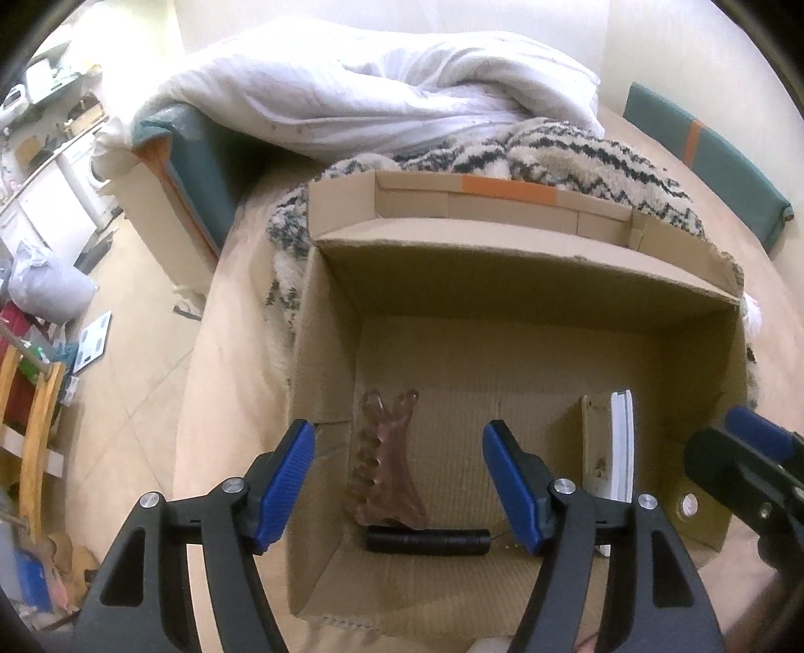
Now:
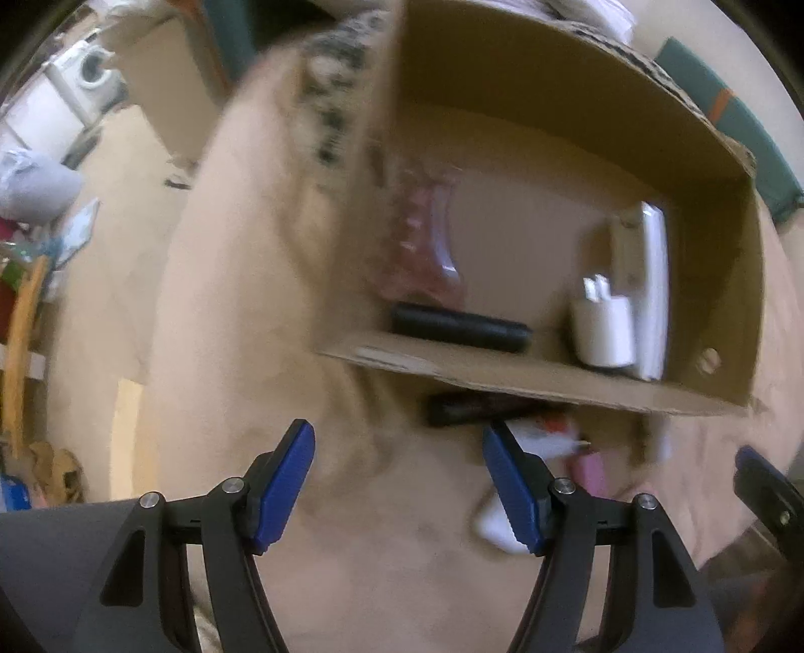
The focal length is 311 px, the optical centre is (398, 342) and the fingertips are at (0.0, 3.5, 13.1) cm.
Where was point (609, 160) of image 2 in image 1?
[580, 328]
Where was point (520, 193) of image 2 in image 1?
[480, 404]
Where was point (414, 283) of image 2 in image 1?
[381, 511]
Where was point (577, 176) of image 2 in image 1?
[543, 364]
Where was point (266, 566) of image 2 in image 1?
out of view
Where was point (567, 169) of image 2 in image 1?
[532, 359]
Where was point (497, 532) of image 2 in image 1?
out of view
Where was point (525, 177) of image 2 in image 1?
[485, 384]
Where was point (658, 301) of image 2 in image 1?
[623, 480]
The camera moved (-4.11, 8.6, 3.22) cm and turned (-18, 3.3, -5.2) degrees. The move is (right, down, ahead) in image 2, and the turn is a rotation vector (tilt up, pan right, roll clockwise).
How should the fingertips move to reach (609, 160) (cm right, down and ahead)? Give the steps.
Same point in image 1: (580, 328)
Lens distortion: too large to triangulate
Depth: about 18.3 cm
Right of the camera: about 17.8 cm
Down from the camera: about -15.3 cm
Offset = (right, down, depth) - fingertips = (17.8, -15.3, 18.3) - (0.0, 3.5, 13.1) = (17.8, -18.8, 5.2) cm
Between the fingers? no
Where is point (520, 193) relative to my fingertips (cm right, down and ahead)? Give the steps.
Same point in image 1: (480, 404)
Lens distortion: too large to triangulate
Depth: about 18.9 cm
Right of the camera: about 8.6 cm
Down from the camera: about -10.5 cm
Offset = (right, down, depth) - fingertips = (8.6, -10.5, 18.9) - (0.0, 3.5, 13.1) = (8.6, -14.0, 5.8) cm
Between the fingers? no
